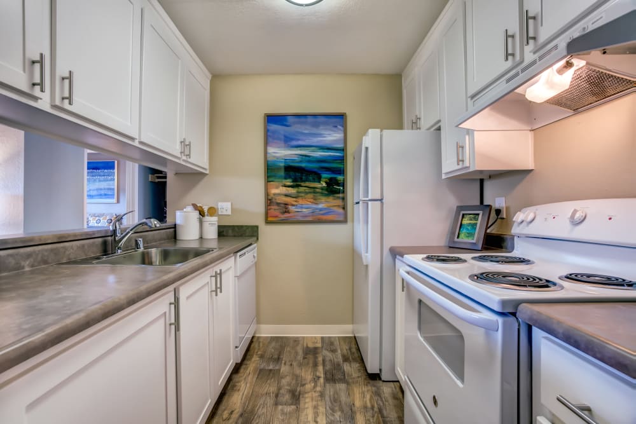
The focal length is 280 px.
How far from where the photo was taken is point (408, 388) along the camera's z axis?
1.38 m

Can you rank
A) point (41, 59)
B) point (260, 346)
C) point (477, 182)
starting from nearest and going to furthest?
point (41, 59) → point (477, 182) → point (260, 346)

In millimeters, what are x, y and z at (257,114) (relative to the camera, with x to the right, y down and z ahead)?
(-554, -897, 2594)

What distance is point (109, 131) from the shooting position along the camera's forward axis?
1.28m

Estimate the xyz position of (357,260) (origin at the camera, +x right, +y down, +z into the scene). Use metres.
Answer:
(0.32, 0.40, 2.31)

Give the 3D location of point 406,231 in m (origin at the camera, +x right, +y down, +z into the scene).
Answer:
(0.58, 0.13, 1.83)

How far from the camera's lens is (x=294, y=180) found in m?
2.57

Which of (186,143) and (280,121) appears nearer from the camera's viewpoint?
(186,143)

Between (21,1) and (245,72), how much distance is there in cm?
179

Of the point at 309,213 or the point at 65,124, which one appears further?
the point at 309,213

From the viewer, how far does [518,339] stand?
0.73 m

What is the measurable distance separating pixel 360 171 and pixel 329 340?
4.89ft

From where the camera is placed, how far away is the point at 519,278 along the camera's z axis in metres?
0.92

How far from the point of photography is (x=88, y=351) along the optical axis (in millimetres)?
657

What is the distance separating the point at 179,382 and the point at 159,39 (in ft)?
6.03

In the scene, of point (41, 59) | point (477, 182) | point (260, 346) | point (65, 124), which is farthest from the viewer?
point (260, 346)

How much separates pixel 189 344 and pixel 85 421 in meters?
0.55

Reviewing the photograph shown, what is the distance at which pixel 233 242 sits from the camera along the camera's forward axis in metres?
2.05

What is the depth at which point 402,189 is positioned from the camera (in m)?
1.83

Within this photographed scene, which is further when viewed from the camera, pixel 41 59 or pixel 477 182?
pixel 477 182

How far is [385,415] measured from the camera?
1.54 m

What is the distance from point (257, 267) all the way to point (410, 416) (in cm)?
166

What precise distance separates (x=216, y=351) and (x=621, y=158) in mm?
1980
